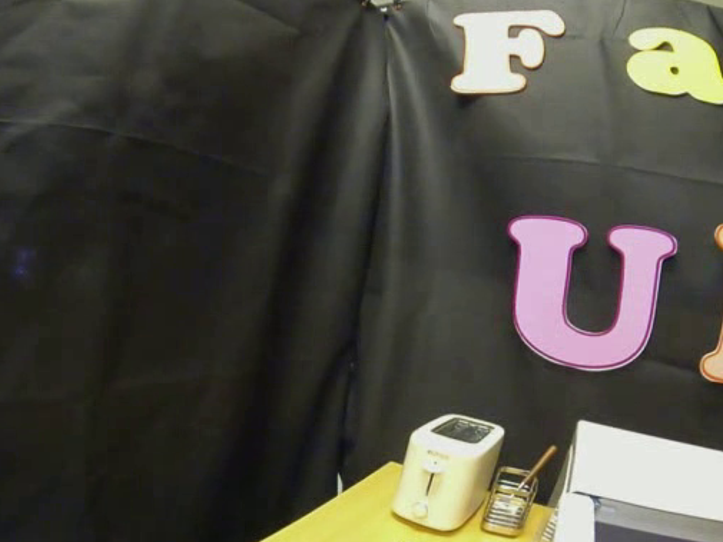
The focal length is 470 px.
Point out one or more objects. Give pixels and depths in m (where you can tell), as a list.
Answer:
- small wire holder (513, 504)
- microwave (699, 535)
- white toaster (445, 472): 0.604 m

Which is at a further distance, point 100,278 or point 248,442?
point 248,442

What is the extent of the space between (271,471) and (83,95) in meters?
0.85

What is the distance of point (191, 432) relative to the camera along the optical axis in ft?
2.02

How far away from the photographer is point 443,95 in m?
1.03

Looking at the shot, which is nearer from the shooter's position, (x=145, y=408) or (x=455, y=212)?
(x=145, y=408)

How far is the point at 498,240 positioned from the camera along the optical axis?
3.006ft

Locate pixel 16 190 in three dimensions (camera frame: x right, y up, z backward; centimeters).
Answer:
(-39.9, 13.5, -42.9)

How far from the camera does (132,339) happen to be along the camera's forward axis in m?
0.55

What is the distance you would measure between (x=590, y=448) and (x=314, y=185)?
747 mm

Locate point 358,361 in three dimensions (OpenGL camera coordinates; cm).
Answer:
(-0.5, -22.9, -101.3)

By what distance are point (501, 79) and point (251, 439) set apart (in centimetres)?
103.6

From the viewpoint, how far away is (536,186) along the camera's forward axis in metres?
0.88

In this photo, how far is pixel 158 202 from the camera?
603 millimetres

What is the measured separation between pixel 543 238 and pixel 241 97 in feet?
2.07

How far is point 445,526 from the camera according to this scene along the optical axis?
57.9 centimetres

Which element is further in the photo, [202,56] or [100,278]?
[202,56]

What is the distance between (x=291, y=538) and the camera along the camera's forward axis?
0.51 m
